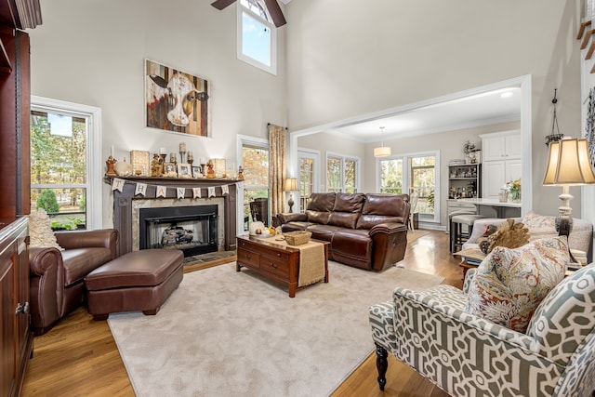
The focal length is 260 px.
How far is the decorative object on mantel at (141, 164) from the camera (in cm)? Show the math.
Edge pixels: (140, 150), (140, 175)
True size ≈ 36.0 cm
Apparent size = 175 - 150 = 25 px
Distance = focal length * true size / apparent size = 260 * 36.0 / 25 = 374.4 cm
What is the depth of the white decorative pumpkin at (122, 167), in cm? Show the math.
Edge pixels: (113, 167), (131, 167)
True size ≈ 24.0 cm
Apparent size = 131 - 113 = 18 px
Distance = focal length * true size / apparent size = 260 * 24.0 / 18 = 346.7 cm
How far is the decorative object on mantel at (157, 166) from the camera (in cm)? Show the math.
Edge pixels: (157, 153), (157, 176)
True size ≈ 34.1 cm
Apparent size = 176 - 153 = 23 px
Distance = focal length * true size / apparent size = 260 * 34.1 / 23 = 385.5 cm
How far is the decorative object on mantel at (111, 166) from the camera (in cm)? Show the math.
Edge pixels: (111, 156), (110, 176)
True size ≈ 26.1 cm
Apparent size = sqrt((111 - 110)^2 + (176 - 156)^2) = 20 px
Distance = focal length * true size / apparent size = 260 * 26.1 / 20 = 339.3 cm
